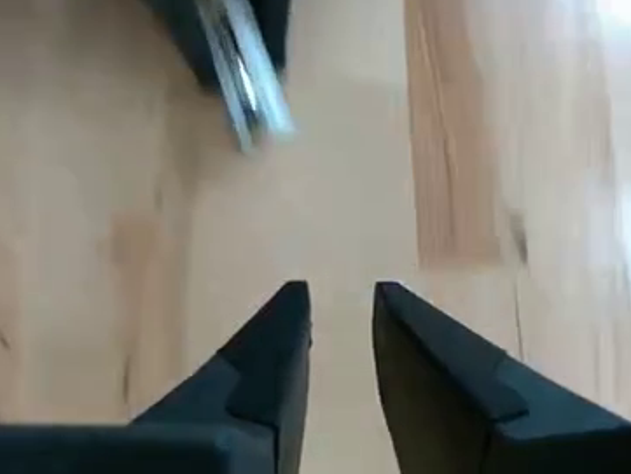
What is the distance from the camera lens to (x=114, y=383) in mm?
185

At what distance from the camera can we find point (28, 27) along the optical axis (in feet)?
0.632

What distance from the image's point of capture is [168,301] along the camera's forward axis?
0.631 ft

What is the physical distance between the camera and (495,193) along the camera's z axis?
0.747 ft

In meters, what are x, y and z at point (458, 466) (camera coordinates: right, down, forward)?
(0.017, 0.027, 0.068)

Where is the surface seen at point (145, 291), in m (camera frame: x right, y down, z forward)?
(-0.057, 0.018, 0.191)

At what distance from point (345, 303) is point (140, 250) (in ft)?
0.244

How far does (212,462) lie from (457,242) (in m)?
0.195

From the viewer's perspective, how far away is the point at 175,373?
190 mm

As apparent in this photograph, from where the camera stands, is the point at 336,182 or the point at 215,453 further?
the point at 336,182

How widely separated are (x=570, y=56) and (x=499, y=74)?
0.037 metres

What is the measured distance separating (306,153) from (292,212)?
0.076ft

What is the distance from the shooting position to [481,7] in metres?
0.237

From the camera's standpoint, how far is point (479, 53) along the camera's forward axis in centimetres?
23.4

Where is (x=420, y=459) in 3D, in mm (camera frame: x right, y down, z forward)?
(15, 31, 82)

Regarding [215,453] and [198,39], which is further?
[198,39]

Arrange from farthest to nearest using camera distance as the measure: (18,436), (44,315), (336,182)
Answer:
1. (336,182)
2. (44,315)
3. (18,436)

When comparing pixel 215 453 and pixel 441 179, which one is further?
pixel 441 179

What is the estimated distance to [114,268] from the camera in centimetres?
19.0

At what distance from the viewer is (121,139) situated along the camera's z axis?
19.6cm

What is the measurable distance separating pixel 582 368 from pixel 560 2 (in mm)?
156

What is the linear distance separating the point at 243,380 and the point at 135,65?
0.537ft

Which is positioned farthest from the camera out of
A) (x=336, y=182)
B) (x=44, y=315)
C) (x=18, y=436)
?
(x=336, y=182)
